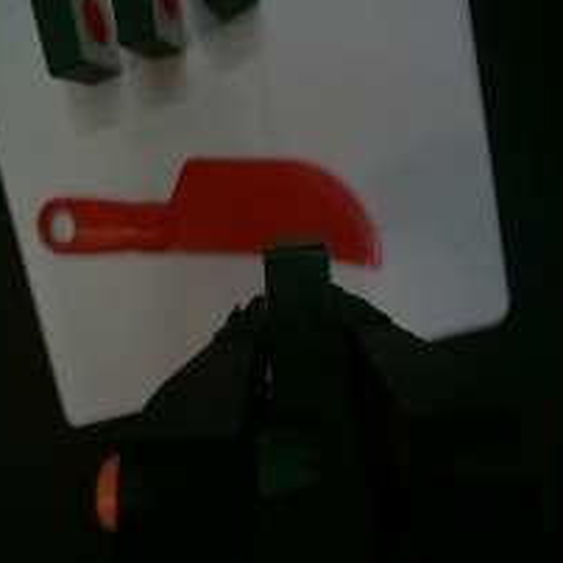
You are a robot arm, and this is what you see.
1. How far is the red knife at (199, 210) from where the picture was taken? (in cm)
About 24.0 cm from the camera.
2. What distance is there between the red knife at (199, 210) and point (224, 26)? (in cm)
Looks like 7.3 cm.
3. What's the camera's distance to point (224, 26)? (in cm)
It's roughly 22.1 cm from the lens.
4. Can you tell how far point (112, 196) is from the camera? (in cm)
Somewhere near 24.7 cm.
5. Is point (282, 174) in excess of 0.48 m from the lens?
no
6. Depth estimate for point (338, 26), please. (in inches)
Roughly 8.4 in.
